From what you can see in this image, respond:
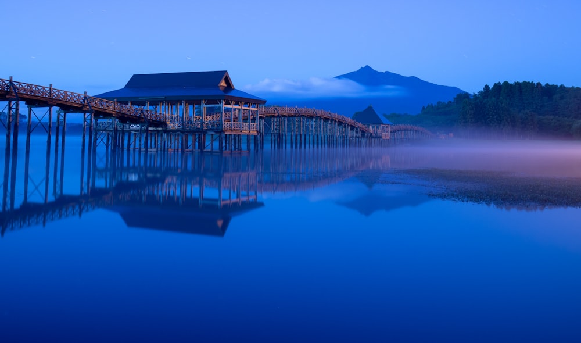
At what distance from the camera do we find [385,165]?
3106 centimetres

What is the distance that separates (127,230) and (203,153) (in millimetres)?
32338

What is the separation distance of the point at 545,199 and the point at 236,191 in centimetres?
933

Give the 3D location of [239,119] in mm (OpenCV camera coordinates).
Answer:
(-4440, -4542, 43188)

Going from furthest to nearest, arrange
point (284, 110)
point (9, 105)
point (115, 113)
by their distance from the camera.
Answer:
point (284, 110) → point (115, 113) → point (9, 105)

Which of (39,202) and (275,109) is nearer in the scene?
(39,202)

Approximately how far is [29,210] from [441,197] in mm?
11134

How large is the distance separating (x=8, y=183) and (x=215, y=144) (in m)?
61.2

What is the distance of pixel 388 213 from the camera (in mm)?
12172

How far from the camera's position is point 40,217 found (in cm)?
1067

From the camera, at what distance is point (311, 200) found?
14.2 meters

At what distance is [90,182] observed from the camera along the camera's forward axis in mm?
17906

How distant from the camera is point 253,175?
850 inches

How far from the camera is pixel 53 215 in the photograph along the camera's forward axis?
1097cm

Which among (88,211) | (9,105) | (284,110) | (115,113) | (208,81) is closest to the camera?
(88,211)

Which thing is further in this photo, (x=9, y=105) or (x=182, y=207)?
(x=9, y=105)

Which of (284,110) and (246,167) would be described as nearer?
(246,167)

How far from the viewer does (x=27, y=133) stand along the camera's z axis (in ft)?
84.7

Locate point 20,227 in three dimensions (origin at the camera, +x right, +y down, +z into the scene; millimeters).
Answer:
(-5201, 1078, 9508)

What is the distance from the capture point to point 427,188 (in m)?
17.4

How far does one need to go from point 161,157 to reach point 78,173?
40.2ft

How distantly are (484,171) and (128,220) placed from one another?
2000 centimetres

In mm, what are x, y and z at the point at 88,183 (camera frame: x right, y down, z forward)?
(-7152, 422, 17516)
